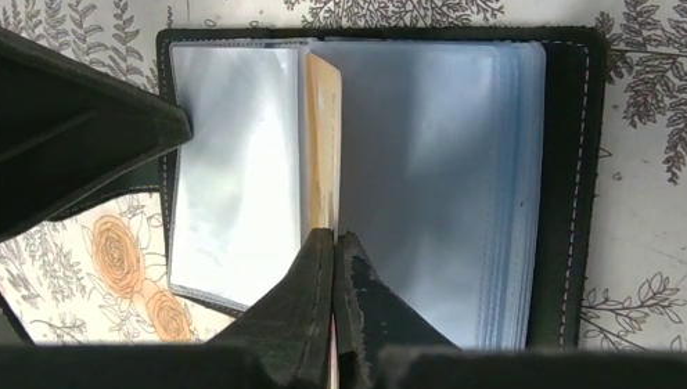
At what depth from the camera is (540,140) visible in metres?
0.14

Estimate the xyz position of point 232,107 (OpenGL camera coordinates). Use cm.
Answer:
(-3.8, 3.0, -20.3)

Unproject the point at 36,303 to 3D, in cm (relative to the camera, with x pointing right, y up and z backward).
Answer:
(-17.2, -6.1, -33.5)

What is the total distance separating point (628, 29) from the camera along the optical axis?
130 mm

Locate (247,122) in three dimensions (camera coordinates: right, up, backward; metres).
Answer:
(-0.032, 0.024, -0.200)

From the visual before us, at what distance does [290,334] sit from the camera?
0.08 metres

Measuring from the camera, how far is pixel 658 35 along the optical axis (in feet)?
0.42

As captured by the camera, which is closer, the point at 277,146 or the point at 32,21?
the point at 277,146

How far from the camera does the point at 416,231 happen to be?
0.17 m

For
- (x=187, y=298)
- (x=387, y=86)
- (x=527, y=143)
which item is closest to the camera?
(x=527, y=143)

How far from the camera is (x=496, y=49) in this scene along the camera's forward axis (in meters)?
0.14

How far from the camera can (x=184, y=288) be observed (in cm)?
22.7

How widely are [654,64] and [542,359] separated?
4.58 inches

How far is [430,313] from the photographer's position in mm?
167

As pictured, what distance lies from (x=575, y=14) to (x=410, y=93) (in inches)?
1.75

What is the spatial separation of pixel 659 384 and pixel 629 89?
0.12m

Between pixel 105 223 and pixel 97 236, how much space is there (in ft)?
0.04

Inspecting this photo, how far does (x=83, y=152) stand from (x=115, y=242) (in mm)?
89

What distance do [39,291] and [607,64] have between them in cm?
31.1

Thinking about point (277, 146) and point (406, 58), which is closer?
point (406, 58)

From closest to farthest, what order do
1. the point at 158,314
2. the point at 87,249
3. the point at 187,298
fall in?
the point at 187,298 < the point at 158,314 < the point at 87,249

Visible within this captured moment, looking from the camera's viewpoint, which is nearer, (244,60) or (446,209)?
(446,209)

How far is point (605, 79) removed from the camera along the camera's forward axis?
135mm
